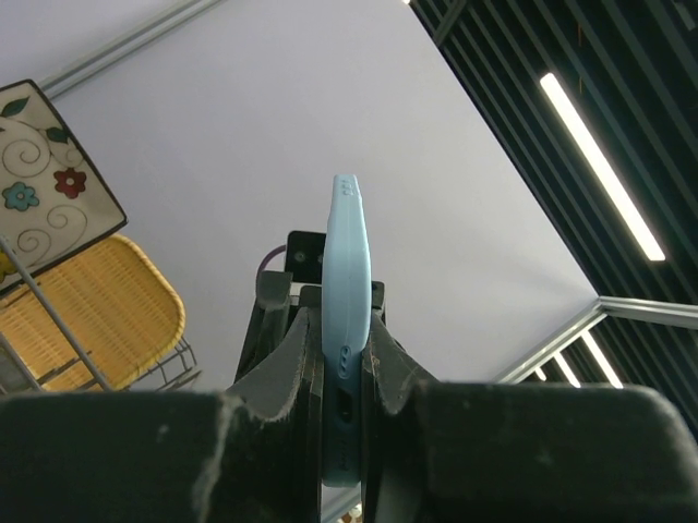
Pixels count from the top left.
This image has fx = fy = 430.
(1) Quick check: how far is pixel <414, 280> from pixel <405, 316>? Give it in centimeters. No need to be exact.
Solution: Roughly 8 centimeters.
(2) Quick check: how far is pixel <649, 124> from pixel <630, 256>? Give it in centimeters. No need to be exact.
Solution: Roughly 104 centimeters.
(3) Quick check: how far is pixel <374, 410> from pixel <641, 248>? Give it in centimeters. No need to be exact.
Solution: Roughly 310 centimeters.
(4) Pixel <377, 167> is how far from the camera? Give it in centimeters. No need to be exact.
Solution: 93 centimeters from the camera.
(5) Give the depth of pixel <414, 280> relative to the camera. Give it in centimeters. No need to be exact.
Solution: The camera is 93 centimeters from pixel <414, 280>.
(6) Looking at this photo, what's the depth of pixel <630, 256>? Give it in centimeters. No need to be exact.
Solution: Roughly 271 centimeters from the viewpoint.
